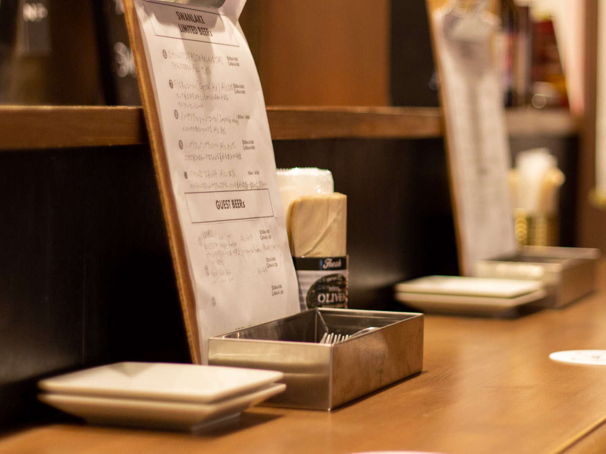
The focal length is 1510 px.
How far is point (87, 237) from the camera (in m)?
1.029
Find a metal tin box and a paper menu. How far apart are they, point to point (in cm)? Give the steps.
Metal tin box: pixel (327, 362), depth ≈ 101.7 cm
Paper menu: pixel (217, 158), depth ≈ 109.3 cm
Offset in the image plane ≈ 16.1 cm
Depth offset = 109.3 − 101.7 = 7.6 cm
Straight-line distance = √(offset in the image plane² + depth offset²) = √(16.1² + 7.6²) = 17.8 cm
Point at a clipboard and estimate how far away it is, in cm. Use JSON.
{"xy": [155, 132], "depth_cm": 104.4}
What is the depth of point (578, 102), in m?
2.466
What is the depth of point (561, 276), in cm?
153.0
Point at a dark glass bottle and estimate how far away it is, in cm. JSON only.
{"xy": [508, 15], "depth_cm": 217.4}
